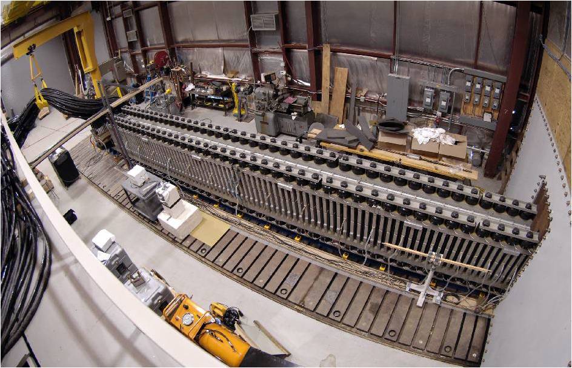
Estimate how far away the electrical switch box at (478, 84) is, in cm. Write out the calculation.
Opposite edges: (478, 77), (477, 93)
True span ≈ 33.5 cm
Span in pixels = sqrt((478 - 477)^2 + (93 - 77)^2) = 16 px
Focal length ≈ 350 px
Depth = focal length * true span / span in pixels = 350 * 33.5 / 16 = 732.8 cm
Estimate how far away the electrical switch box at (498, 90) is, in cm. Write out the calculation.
Opposite edges: (498, 82), (496, 98)
True span ≈ 31.1 cm
Span in pixels = sqrt((498 - 496)^2 + (98 - 82)^2) = 16 px
Depth = focal length * true span / span in pixels = 350 * 31.1 / 16 = 680.3 cm
